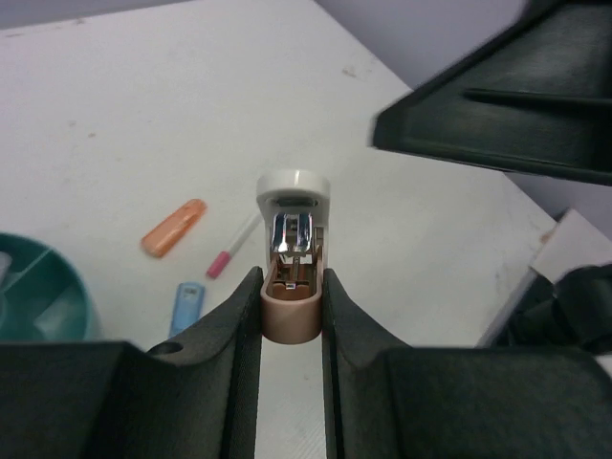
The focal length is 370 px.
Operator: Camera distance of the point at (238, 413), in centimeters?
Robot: 8.1 cm
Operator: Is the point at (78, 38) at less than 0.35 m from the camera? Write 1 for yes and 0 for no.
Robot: 0
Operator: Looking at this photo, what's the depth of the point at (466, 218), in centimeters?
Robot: 56.9 cm
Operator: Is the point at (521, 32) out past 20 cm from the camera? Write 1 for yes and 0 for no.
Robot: 0
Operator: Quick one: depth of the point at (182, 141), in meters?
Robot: 0.479 m
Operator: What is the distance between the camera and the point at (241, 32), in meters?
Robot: 0.635 m
